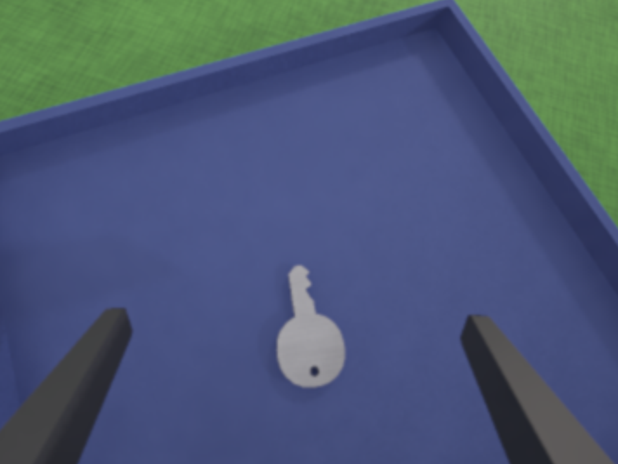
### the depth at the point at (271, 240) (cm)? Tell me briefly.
The point at (271, 240) lies at roughly 16.6 cm from the camera.

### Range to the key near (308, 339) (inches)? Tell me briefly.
The key near (308, 339) is at a depth of 6.1 in.

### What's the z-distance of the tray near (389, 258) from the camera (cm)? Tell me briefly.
The distance from the camera to the tray near (389, 258) is 17.3 cm.

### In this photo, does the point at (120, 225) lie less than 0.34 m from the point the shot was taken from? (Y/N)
Y.

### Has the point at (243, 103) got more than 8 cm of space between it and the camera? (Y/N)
Y.

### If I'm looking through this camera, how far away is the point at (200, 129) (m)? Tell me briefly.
The range from the camera to the point at (200, 129) is 0.176 m.

